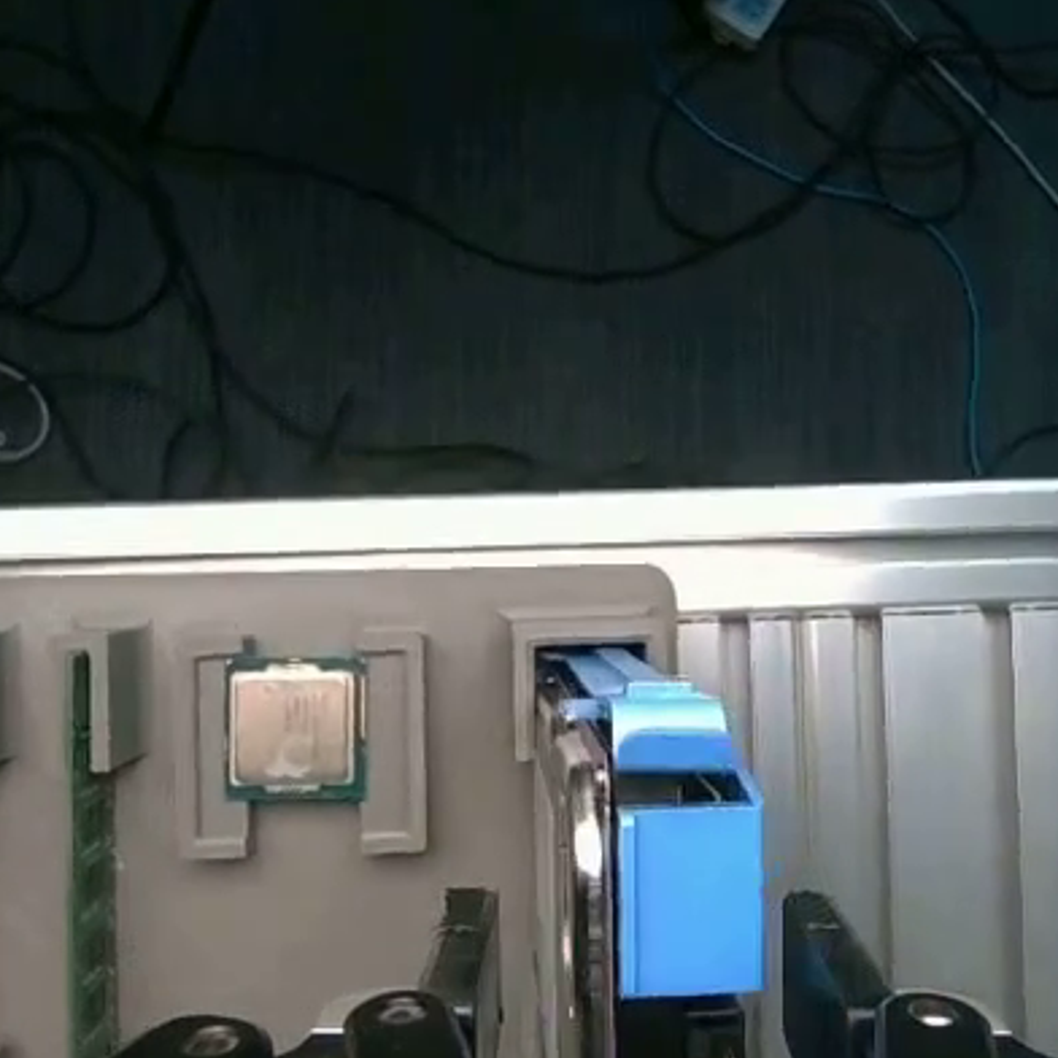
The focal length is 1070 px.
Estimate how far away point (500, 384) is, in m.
1.107
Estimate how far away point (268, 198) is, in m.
1.100
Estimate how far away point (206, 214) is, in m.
1.095
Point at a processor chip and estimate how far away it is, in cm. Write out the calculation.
Position in the image: (295, 732)
Endpoints: (228, 730), (360, 730)
Apparent size = 360 - 228 = 132 px
Actual size ≈ 3.2 cm
Depth = focal length × actual size / apparent size = 1070 × 3.2 / 132 = 25.9 cm
